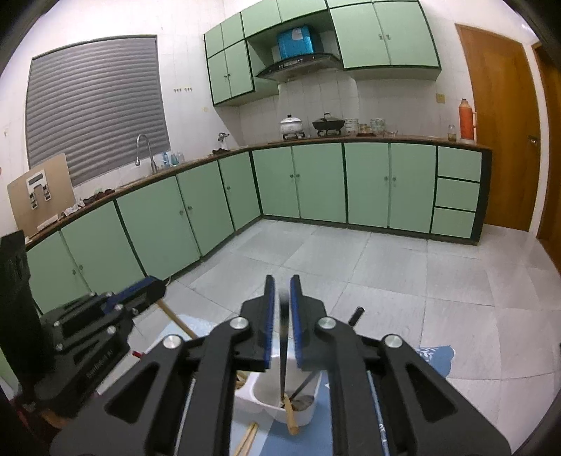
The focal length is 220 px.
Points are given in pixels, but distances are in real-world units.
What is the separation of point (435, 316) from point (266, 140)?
2477mm

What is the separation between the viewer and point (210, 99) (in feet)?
6.88

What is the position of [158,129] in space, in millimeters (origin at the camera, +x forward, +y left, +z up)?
(1680, 1201, 975)

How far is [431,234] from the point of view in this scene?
142.1 cm

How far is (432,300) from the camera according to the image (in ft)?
3.06

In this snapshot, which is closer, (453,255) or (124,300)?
(124,300)

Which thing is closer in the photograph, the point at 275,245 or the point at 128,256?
the point at 128,256

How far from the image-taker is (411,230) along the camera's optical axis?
151.2 centimetres

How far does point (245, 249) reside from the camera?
5.887 ft

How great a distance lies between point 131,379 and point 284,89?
259.4 cm

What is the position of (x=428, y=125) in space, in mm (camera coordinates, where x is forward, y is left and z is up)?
(1465, -1352, 952)

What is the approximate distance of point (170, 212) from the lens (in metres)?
1.40

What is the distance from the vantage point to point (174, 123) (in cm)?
181.3

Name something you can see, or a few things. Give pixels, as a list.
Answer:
- thin dark stick [283, 346]

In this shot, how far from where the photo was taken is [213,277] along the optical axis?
1488 millimetres

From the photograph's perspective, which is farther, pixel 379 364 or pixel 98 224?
pixel 98 224

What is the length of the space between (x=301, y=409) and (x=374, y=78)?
87.51 inches

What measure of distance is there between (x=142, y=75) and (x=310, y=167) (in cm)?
191.2
